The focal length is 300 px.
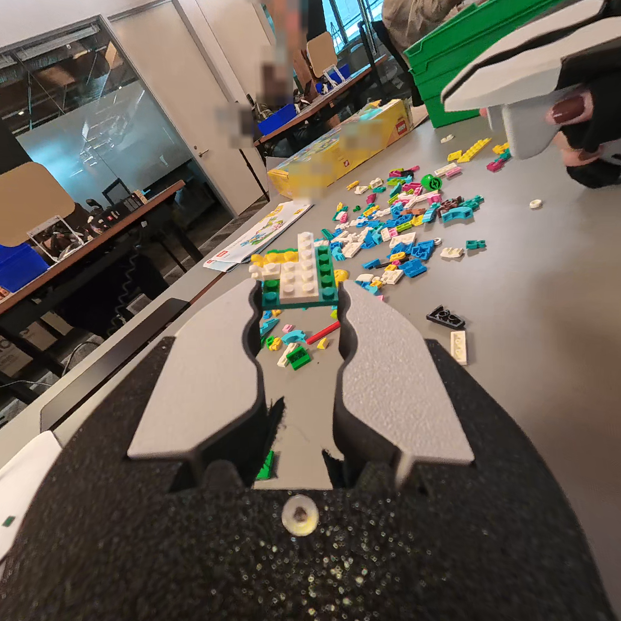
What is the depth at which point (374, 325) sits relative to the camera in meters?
0.100

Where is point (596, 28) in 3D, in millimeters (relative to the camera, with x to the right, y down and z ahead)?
(148, -147, 162)

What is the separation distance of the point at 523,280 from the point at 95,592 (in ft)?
0.811

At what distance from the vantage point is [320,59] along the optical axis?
2367 millimetres

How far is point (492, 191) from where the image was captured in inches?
12.12

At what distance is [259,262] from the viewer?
14.1 centimetres

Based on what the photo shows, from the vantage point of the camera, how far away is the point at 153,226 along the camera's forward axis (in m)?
1.571

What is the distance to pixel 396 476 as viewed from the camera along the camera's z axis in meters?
0.066

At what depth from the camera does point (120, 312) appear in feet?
4.944

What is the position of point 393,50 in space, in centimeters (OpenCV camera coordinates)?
(47.2, -150.3, 173.7)

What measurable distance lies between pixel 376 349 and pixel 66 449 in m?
0.078

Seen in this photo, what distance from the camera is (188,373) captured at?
0.079 meters

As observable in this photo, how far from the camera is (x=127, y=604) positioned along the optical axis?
0.132ft

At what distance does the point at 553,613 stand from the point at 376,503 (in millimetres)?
24

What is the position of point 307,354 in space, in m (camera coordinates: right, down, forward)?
(-0.003, 0.035, 0.249)

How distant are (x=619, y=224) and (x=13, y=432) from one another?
720 mm

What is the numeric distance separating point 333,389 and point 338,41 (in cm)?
608.9

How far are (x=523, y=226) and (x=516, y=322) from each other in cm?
10.7
